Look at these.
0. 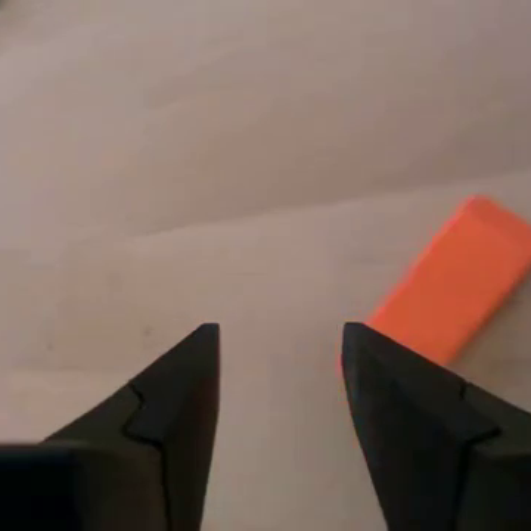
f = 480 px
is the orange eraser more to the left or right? right
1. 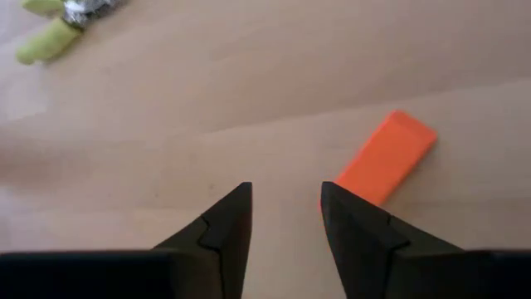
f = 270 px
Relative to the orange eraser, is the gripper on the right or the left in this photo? left
